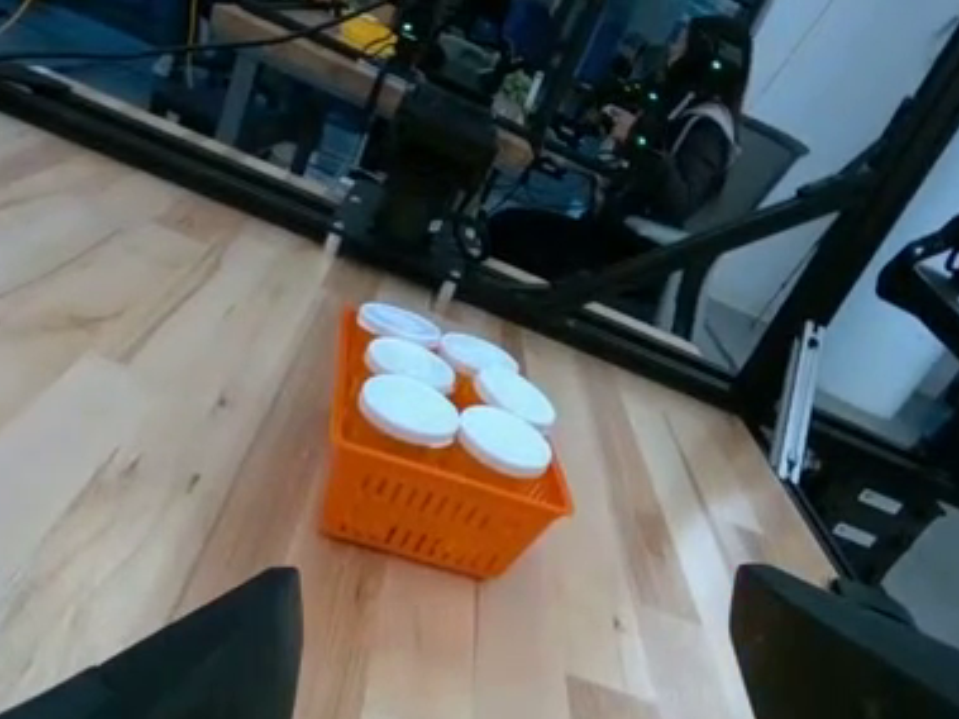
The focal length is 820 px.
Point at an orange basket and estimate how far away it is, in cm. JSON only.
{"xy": [408, 507], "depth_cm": 35.7}
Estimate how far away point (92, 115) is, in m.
0.715
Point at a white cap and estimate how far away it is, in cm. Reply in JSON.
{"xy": [499, 439], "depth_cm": 36.8}
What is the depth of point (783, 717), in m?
0.092
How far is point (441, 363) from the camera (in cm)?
41.0
